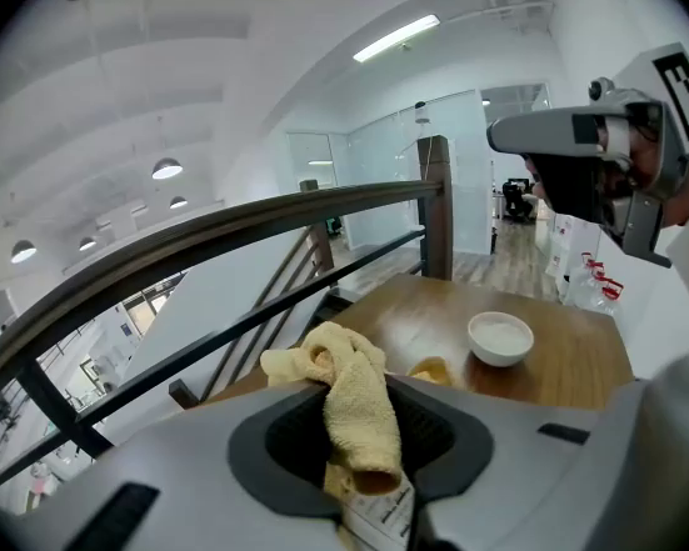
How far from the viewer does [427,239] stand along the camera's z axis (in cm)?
90.6

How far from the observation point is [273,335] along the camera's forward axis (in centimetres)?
187.7

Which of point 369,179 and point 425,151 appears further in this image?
point 369,179

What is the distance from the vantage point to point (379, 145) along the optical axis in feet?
9.732

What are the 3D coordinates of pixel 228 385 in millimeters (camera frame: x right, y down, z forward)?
(-1204, 1106, 1597)

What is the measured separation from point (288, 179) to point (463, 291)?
10.185 ft

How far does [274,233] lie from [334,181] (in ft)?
11.410

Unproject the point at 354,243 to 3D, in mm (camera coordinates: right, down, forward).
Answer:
(208, -691, 3957)

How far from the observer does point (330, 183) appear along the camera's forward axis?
3.396 metres

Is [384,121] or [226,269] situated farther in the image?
[384,121]

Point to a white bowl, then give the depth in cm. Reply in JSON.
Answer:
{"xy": [499, 337], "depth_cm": 23.0}

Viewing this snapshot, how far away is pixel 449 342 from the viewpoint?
28.8 cm

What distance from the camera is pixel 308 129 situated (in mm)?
2824

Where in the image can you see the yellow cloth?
(359, 397)

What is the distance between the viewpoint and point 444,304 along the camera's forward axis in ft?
1.291

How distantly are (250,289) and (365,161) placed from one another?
3073mm

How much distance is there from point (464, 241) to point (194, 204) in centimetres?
674.8

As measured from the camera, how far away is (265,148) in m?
2.522

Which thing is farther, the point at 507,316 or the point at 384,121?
the point at 384,121
